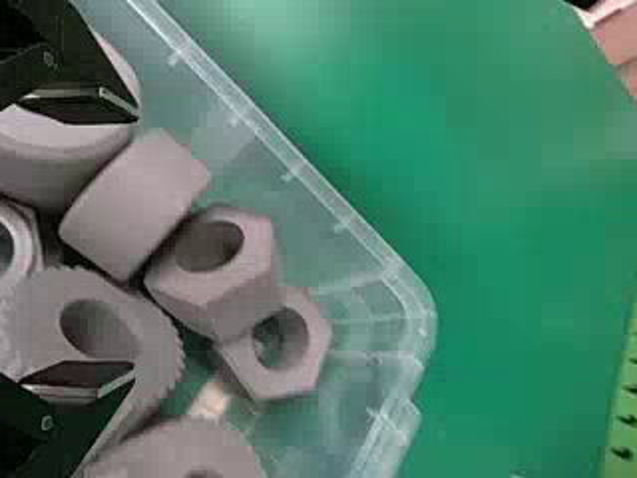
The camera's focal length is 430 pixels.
3D dist the spot at pixel (492,415) to the spot at pixel (361,118): 39.1 centimeters.
viewer distance to the spot at pixel (534,289): 60.1 centimeters.
the spot at pixel (146,196) camera distance: 25.6 centimeters.
distance from camera to the spot at pixel (492,415): 50.8 centimeters.
nearest pick (the spot at pixel (502,210), the spot at pixel (361,118)): The spot at pixel (361,118).
range delta the spot at pixel (432,160) minus the spot at pixel (134,42): 29.6 centimeters.
